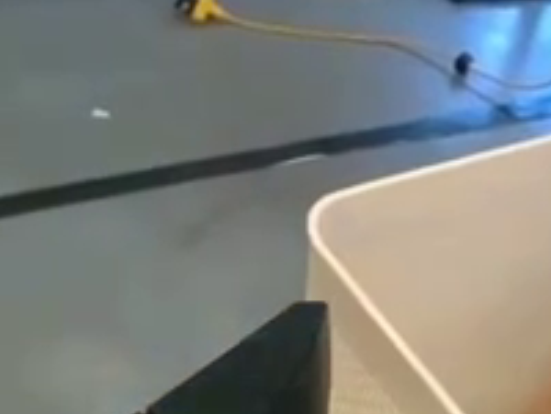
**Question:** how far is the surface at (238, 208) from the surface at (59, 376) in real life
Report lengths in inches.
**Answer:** About 22.6 inches.

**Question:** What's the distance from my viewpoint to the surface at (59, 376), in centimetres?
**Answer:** Depth: 157.8 centimetres.

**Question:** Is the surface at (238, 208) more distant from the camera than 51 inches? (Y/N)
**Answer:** Y

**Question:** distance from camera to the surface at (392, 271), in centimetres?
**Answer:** It's roughly 35.6 centimetres from the lens.

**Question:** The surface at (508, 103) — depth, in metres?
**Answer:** I'd estimate 2.465 metres.

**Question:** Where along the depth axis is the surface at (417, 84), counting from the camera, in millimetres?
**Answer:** The surface at (417, 84) sits about 2492 millimetres away.

